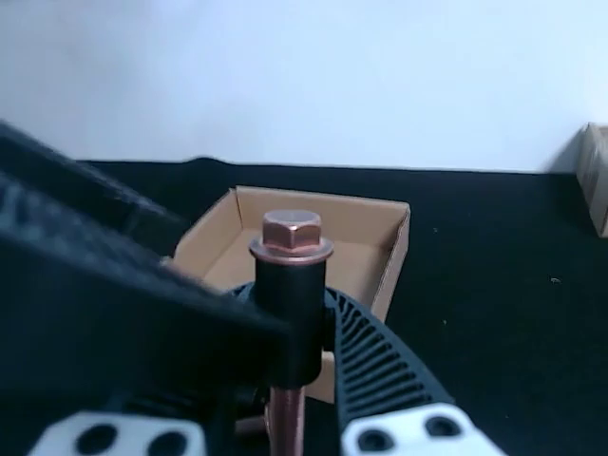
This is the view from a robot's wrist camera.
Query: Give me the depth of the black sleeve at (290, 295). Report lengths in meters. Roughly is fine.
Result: 0.11 meters
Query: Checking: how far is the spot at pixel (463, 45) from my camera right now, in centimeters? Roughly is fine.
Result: 39 centimeters
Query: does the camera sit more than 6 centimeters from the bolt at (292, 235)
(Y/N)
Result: Y
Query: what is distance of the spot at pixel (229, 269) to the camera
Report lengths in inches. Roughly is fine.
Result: 14 inches
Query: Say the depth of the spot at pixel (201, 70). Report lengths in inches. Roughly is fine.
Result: 19 inches
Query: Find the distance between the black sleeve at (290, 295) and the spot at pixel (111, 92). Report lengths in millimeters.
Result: 532 millimeters
